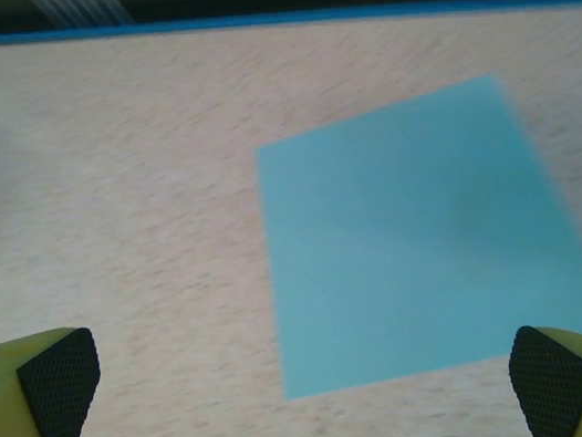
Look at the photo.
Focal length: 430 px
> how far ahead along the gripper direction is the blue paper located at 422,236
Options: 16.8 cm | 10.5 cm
16.8 cm
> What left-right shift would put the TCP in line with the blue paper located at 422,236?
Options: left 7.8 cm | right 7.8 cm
right 7.8 cm
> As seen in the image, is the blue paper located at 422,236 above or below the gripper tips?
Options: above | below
above
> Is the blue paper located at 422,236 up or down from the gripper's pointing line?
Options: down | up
down
